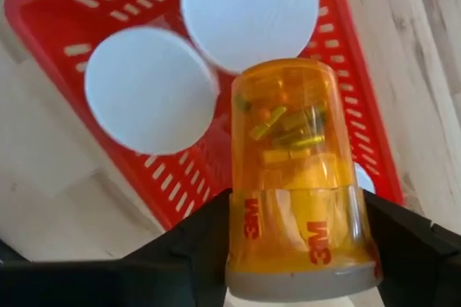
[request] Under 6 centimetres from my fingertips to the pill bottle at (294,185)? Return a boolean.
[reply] True
